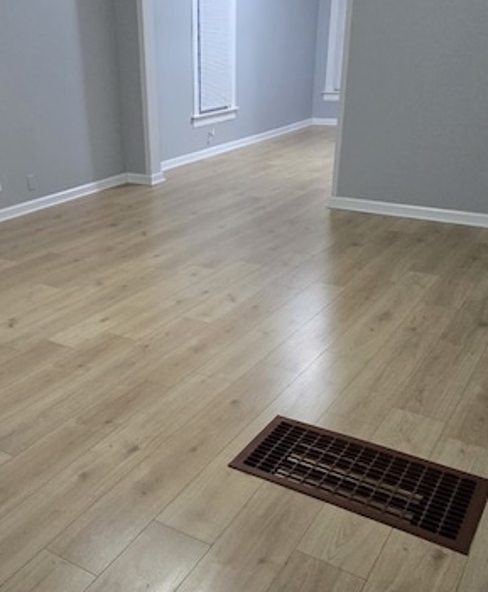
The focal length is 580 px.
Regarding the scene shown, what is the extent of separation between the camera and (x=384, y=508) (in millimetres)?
1734

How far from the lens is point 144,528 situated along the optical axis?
5.28 feet

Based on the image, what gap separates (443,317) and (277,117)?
5.84 m

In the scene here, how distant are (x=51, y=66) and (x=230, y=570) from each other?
4265 mm

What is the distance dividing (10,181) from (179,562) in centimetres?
373

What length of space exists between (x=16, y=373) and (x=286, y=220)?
2.65m

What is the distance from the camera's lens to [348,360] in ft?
8.33

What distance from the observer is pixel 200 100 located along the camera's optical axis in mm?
6396

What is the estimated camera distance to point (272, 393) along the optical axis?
2.28m

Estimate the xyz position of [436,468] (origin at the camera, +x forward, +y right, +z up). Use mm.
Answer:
(1907, 601, -551)

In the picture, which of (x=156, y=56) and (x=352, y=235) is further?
(x=156, y=56)

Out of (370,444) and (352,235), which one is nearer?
(370,444)

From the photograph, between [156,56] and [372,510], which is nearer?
[372,510]

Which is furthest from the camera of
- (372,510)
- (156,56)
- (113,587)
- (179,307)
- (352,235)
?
(156,56)

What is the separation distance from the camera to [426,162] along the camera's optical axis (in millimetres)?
4349

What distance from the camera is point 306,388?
2326 millimetres

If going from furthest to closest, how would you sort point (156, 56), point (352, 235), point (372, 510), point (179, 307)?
point (156, 56), point (352, 235), point (179, 307), point (372, 510)

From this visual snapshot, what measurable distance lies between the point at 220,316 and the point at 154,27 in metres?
3.43

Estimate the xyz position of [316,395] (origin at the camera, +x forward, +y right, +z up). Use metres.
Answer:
(2.28, 0.27, -0.39)

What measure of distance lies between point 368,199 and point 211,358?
8.46ft

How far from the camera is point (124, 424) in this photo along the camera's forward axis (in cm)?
206

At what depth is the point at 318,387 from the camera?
2.34m

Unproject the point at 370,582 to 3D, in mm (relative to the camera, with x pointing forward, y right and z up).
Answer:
(1486, 311, -725)
